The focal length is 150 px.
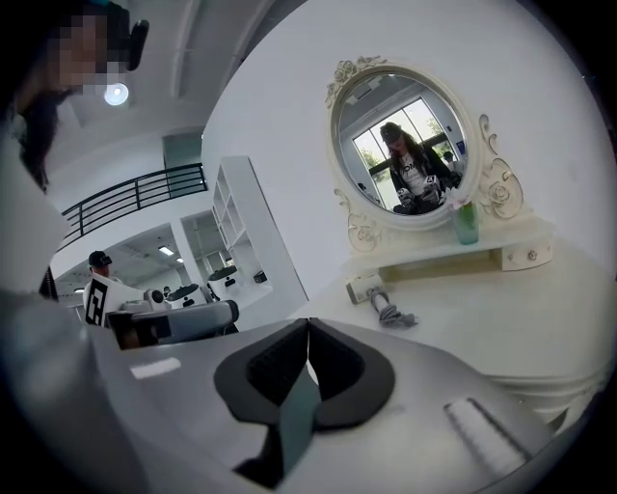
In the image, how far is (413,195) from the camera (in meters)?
0.41

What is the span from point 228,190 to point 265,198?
37.4cm

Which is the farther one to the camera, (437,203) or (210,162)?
(210,162)

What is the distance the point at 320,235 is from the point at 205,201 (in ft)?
9.60

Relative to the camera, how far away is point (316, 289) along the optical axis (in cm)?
103.6

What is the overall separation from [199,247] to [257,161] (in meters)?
3.18

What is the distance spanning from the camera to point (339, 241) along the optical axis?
70.2cm

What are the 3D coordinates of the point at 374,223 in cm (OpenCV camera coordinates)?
(25.8, -8.2, 52.3)

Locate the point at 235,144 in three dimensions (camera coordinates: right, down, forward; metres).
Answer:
(-0.704, -0.991, 1.171)

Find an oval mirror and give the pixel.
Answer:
(405, 154)

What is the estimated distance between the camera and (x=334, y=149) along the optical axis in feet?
1.72

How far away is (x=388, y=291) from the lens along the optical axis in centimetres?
41.7

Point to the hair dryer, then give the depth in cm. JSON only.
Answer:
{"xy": [365, 288], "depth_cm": 41.7}

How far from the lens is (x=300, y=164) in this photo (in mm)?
701

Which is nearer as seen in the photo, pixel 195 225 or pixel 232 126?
pixel 232 126

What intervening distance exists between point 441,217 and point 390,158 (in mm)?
257

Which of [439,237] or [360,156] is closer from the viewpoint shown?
[439,237]

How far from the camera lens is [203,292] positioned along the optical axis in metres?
2.26

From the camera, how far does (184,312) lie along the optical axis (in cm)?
8.8
